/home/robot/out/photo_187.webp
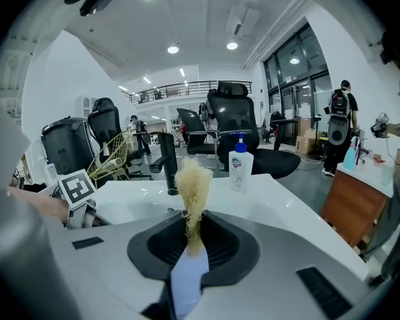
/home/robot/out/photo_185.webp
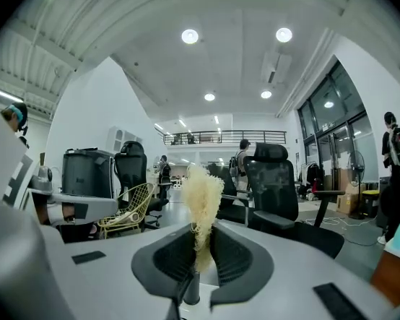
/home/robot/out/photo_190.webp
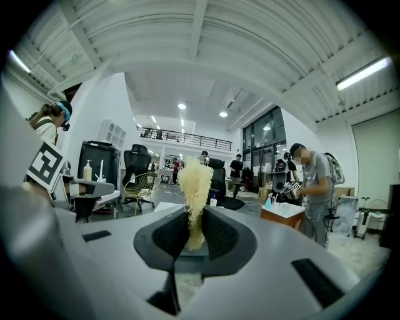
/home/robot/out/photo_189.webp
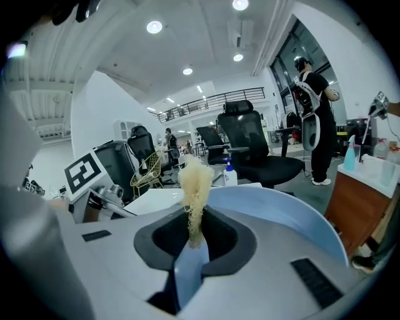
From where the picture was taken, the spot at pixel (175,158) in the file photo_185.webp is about 639.7 centimeters away.
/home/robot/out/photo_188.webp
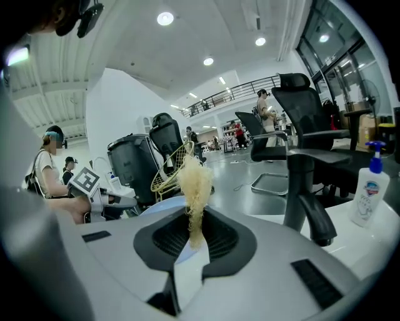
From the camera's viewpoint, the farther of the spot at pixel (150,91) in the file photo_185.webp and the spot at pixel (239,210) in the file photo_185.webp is the spot at pixel (150,91) in the file photo_185.webp.
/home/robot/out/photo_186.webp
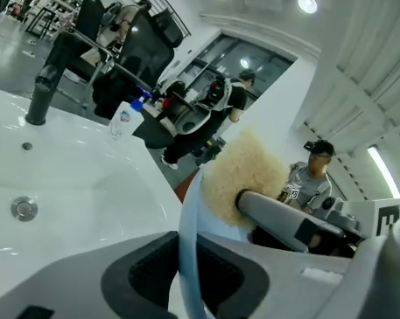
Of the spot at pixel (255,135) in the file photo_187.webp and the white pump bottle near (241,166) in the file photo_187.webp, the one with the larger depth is the spot at pixel (255,135) in the file photo_187.webp.
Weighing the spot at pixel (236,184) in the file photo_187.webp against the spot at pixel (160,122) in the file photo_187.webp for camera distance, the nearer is the spot at pixel (236,184) in the file photo_187.webp.
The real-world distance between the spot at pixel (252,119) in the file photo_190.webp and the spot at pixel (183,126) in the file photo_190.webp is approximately 452.4 centimeters.
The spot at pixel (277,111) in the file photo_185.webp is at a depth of 489.3 centimeters.
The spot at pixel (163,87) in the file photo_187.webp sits 474.4 centimeters from the camera.
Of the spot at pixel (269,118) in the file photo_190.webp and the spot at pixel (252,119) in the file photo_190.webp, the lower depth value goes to the spot at pixel (269,118) in the file photo_190.webp.
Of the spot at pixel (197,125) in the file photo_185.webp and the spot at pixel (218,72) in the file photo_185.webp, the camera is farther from the spot at pixel (197,125) in the file photo_185.webp.
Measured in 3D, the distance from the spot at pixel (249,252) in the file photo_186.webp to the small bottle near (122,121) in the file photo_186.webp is 35.0 centimeters.
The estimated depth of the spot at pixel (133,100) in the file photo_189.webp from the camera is 274.7 centimeters.
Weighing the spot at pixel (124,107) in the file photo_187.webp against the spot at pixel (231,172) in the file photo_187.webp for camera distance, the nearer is the spot at pixel (231,172) in the file photo_187.webp.
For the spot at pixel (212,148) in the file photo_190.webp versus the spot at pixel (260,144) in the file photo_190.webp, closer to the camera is the spot at pixel (260,144) in the file photo_190.webp.
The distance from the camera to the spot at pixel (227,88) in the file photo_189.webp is 463.3 centimeters.
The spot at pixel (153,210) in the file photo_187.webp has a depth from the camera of 23.9 centimeters.
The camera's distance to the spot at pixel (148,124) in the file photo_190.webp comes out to 613.0 centimeters.
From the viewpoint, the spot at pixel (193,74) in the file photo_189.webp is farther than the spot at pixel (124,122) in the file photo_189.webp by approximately 202.6 centimeters.
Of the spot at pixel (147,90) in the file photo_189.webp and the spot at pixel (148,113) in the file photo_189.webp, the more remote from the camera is the spot at pixel (147,90) in the file photo_189.webp.
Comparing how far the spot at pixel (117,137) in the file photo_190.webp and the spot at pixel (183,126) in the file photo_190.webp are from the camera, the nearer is the spot at pixel (117,137) in the file photo_190.webp.
